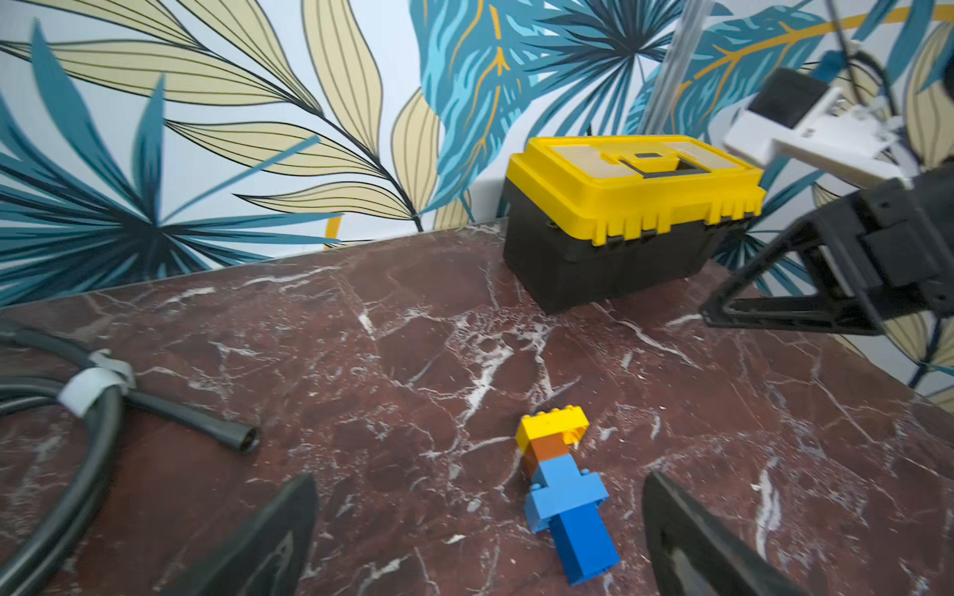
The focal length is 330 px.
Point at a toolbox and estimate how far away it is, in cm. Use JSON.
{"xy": [627, 207], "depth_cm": 37.6}
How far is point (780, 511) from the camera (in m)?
0.316
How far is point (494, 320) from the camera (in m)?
0.452
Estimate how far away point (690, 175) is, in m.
0.418
